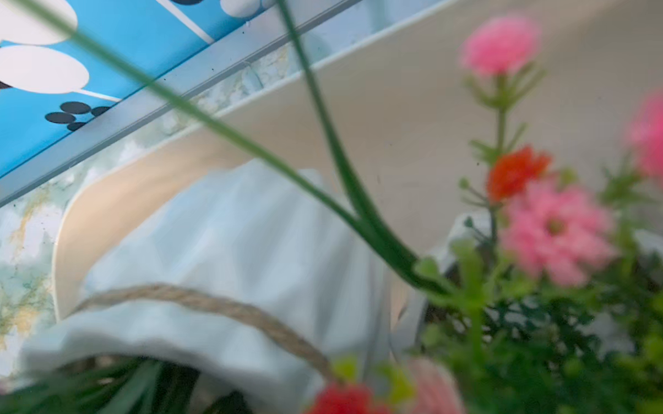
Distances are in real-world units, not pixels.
**Based on this photo, what's the distance between the point at column 43, row 194 and the point at column 117, row 44?**
14.3 cm

**What's the spatial distance between the point at column 271, row 18 and the point at column 44, row 142?**
23.7 cm

**How far away does the point at column 228, row 88 sit from the point where this was shot?**
23.6 cm

**Which is at a greater distance from the camera, the point at column 43, row 194 or the point at column 117, row 44?**
The point at column 43, row 194

**Compared with the point at column 44, row 142, is the point at column 271, row 18 farther from the camera?**
No

**So how far away from us is the point at column 215, row 12 in this picture?**
23.8 cm

**Distance between the point at column 215, row 12 and the point at column 245, row 4 please**
1.9 cm

**From this vantage point, how far off is the point at column 245, row 4?**
23.7 cm

